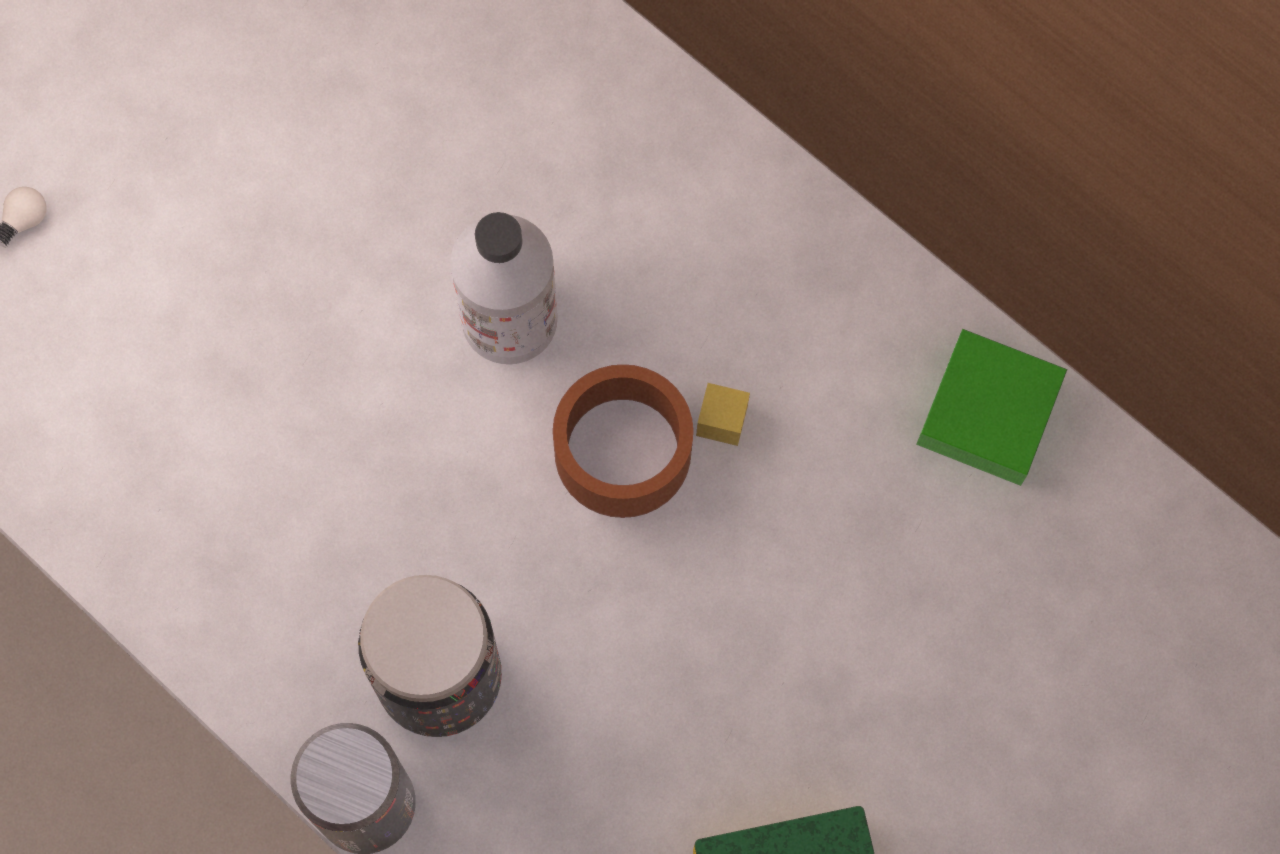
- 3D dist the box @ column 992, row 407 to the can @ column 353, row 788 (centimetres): 51
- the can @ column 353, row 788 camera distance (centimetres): 133
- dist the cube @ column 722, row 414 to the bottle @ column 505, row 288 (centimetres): 18
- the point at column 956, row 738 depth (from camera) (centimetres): 147
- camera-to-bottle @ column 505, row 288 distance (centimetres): 143
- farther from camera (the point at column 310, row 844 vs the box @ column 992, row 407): point at column 310, row 844
